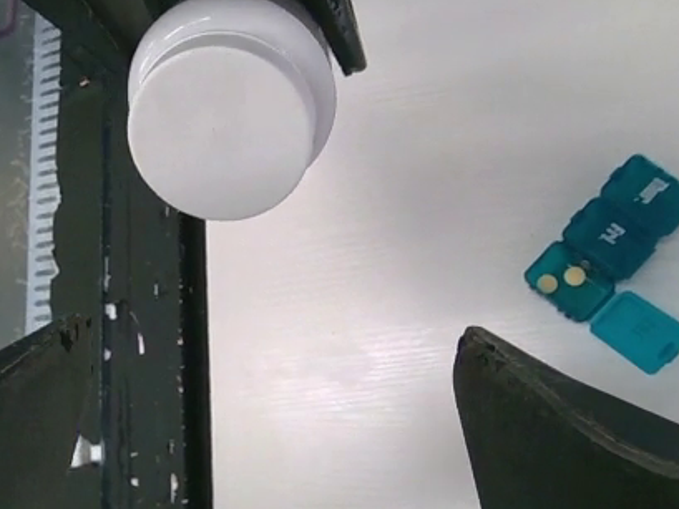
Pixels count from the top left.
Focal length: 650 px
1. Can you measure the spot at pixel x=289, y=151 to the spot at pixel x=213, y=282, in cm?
29.4
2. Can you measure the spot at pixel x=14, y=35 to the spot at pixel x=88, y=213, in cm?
17.8
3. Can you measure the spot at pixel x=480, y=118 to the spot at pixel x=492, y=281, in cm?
9.7
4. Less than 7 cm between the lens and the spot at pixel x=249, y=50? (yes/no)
No.
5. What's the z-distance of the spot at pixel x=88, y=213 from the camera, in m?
0.451
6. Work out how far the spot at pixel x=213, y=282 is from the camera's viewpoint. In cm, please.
41.8
